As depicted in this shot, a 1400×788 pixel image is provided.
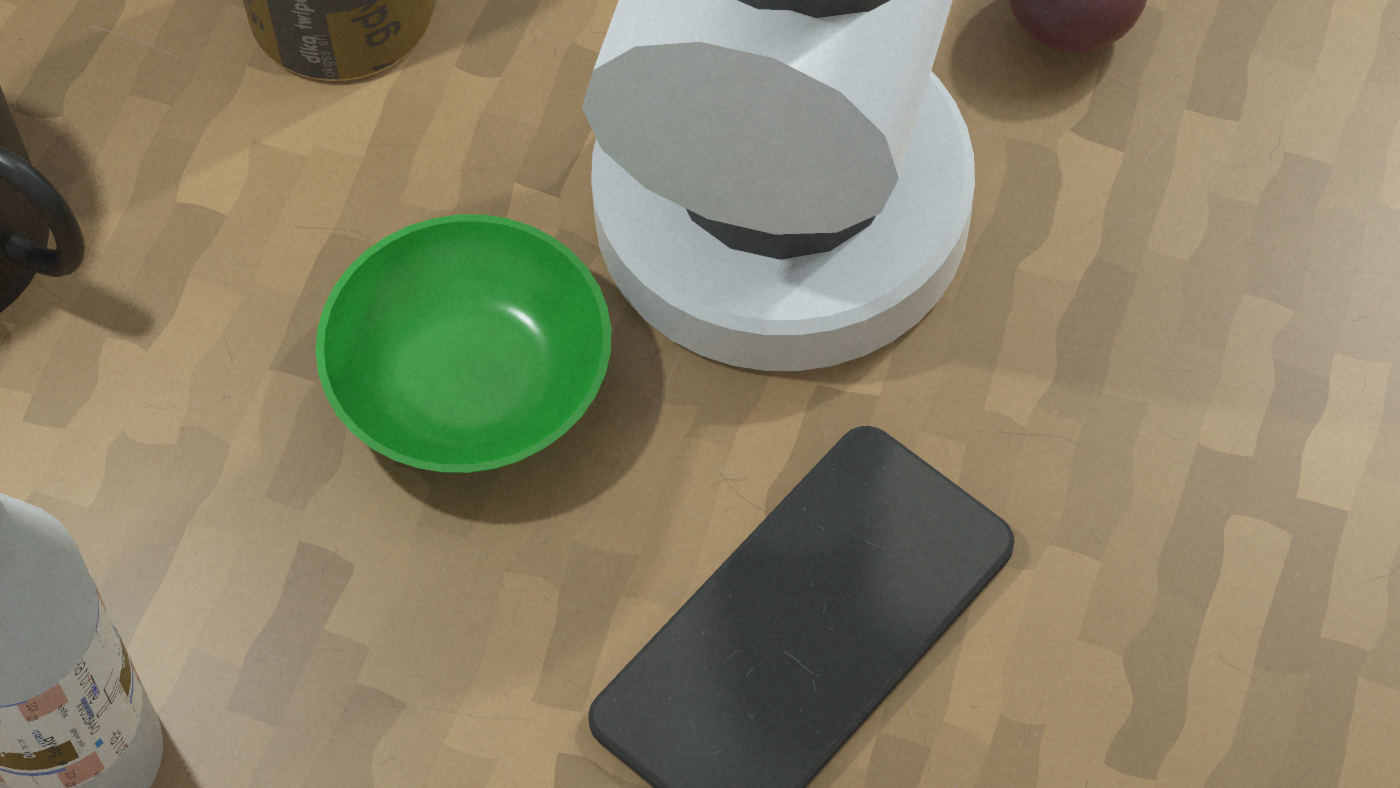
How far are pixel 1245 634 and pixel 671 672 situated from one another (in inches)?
7.97

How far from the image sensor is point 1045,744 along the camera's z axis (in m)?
1.02

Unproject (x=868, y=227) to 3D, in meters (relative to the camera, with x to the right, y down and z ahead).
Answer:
(0.062, -0.061, 1.077)

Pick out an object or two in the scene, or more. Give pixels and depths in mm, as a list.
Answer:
- phone (804, 624): 1032 mm

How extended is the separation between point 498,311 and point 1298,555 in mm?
305

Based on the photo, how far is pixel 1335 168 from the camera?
1.13 m

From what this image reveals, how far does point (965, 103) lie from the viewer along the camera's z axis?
114.4cm

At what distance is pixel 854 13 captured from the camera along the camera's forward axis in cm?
94.6

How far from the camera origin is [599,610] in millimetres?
1045

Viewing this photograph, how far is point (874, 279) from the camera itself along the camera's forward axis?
42.00 inches

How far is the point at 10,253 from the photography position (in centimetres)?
108.4

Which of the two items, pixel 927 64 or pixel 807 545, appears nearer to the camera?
pixel 927 64

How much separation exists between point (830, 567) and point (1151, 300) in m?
0.17

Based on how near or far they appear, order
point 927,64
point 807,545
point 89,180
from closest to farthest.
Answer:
point 927,64, point 807,545, point 89,180

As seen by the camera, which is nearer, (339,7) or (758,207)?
(758,207)

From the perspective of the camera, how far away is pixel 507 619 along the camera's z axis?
1.04m

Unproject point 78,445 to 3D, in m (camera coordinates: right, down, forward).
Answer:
(-0.228, 0.019, 1.080)

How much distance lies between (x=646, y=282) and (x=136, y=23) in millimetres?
249
